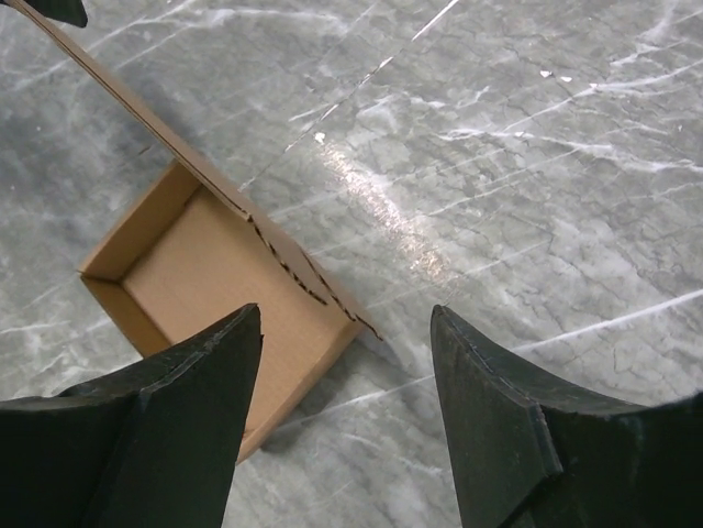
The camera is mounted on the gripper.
1. Find the distance between the surface at column 439, row 343 and the camera. Give it in cm.
13.2
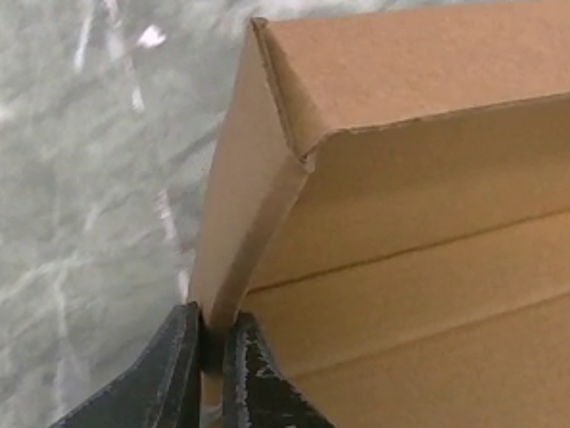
2. Find the distance between the surface at column 48, row 242 and the camera. Give it in cm.
18.8
